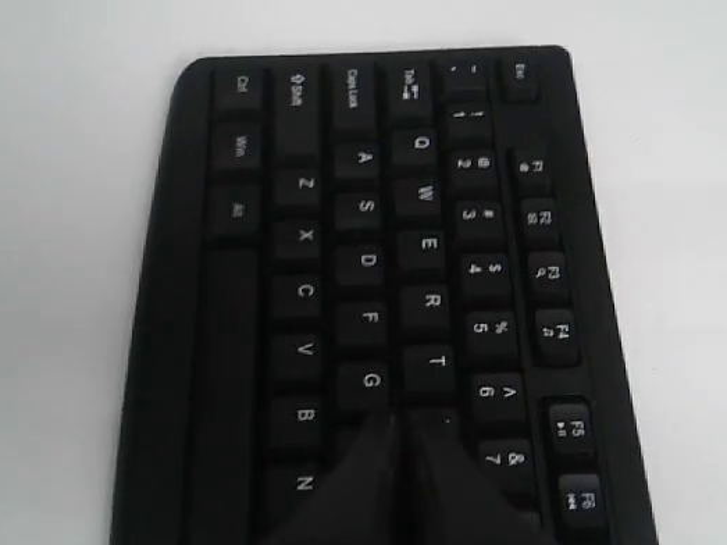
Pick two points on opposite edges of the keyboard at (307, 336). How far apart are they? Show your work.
True span ≈ 14.3 cm
Endpoints: (133, 346), (614, 321)
Span in the image = √((614 - 133)² + (346 - 321)²) = 482 px
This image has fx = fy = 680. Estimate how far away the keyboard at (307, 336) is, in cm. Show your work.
Depth = focal length · true span / span in the image = 680 · 14.3 / 482 = 20.2 cm
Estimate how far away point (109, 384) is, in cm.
21.0
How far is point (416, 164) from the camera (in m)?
0.219
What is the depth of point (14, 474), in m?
0.200
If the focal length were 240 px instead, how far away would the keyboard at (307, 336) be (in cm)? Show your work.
Depth = focal length · true span / span in the image = 240 · 14.3 / 482 = 7.1 cm
